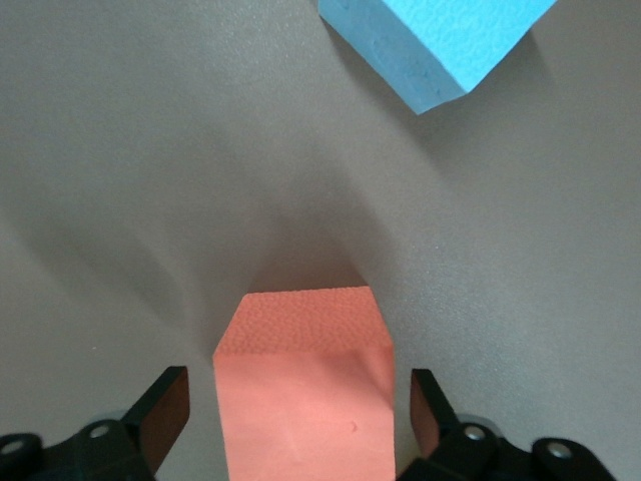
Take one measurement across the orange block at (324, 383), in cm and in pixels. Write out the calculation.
True span ~ 6.0 cm
Endpoints: (216, 385), (394, 383)
Span in the image = sqrt((394 - 216)**2 + (385 - 383)**2) = 178 px
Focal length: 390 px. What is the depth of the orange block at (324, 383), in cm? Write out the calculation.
Distance from the camera = focal length * true span / span in the image = 390 * 6.0 / 178 = 13.1 cm
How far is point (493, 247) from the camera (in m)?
0.18
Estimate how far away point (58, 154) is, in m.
0.17
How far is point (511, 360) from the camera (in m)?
0.19
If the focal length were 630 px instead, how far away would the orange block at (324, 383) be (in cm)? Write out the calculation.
Distance from the camera = focal length * true span / span in the image = 630 * 6.0 / 178 = 21.2 cm
